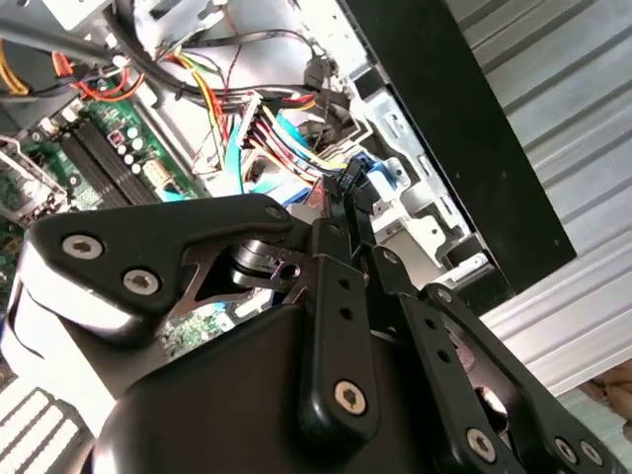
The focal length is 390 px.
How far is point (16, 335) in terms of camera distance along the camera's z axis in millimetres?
80

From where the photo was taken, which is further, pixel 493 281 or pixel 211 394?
pixel 493 281

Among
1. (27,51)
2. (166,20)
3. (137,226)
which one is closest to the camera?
(137,226)

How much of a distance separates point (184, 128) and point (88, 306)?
0.302m

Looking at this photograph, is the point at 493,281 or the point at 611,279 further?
the point at 611,279

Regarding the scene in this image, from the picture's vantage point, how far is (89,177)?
334 mm

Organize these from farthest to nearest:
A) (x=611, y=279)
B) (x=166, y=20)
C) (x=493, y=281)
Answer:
1. (x=611, y=279)
2. (x=166, y=20)
3. (x=493, y=281)

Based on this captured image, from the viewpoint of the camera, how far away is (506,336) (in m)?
0.406

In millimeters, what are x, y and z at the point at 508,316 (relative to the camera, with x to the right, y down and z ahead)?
(199, 84, 400)

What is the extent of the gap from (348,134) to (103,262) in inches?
9.68

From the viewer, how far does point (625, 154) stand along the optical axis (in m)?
0.355

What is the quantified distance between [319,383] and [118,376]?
35 mm

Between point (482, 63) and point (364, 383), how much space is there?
344 mm

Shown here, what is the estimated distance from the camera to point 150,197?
34.0 cm

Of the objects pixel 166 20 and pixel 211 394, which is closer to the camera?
pixel 211 394

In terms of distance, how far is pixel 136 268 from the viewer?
0.075 meters

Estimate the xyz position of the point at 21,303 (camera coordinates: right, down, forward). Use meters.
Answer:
(-0.057, 0.013, 0.075)

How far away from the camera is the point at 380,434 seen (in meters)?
0.069

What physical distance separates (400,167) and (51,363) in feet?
0.535

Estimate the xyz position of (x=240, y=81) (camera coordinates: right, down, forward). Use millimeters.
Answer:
(-63, -130, 330)

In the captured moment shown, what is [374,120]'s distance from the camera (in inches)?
7.09

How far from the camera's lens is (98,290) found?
67 millimetres

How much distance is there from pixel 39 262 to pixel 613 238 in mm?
460
